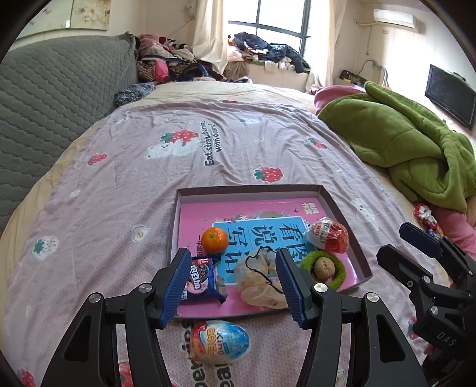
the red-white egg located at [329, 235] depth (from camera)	25.3 cm.
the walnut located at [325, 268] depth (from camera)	23.2 cm.
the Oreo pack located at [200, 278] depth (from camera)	21.6 cm.
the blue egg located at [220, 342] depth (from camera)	14.5 cm.
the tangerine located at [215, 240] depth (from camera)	25.6 cm.
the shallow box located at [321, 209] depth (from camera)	35.3 cm.
